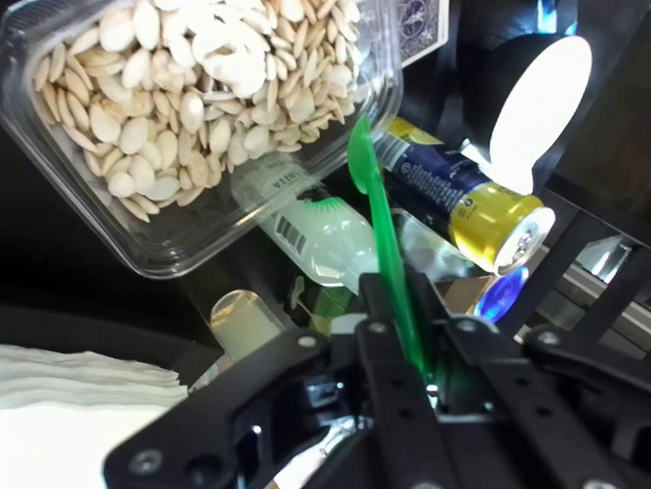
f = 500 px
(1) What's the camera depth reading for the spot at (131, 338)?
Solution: The spot at (131, 338) appears at a camera distance of 308 mm.
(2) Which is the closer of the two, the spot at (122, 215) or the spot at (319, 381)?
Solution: Checking the spot at (122, 215) against the spot at (319, 381), the one with less depth is the spot at (319, 381).
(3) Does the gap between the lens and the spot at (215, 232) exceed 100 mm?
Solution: yes
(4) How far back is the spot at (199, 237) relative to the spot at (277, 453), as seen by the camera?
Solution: Subtracting the depth of the spot at (277, 453) from that of the spot at (199, 237) gives 163 mm.
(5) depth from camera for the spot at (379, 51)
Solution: The spot at (379, 51) sits 274 mm from the camera.
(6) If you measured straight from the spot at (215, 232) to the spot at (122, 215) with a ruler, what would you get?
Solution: Measured point to point, the spot at (215, 232) and the spot at (122, 215) are 50 mm apart.
